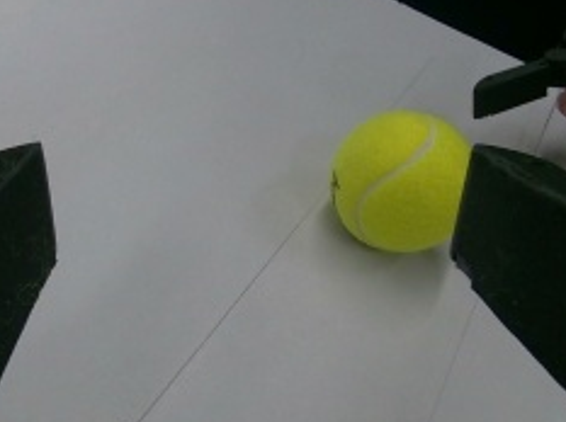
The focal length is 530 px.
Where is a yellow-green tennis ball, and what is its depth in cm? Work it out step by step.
Pixel: (402, 154)
Opposite edges: (383, 247), (410, 112)
Size in pixels = √((410 − 383)² + (247 − 112)²) = 138 px
Physical size ≈ 6.2 cm
Depth = focal length × physical size ÷ size in pixels = 530 × 6.2 ÷ 138 = 23.8 cm
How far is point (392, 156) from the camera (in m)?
0.224
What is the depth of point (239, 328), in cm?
22.2
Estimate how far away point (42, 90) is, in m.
0.290
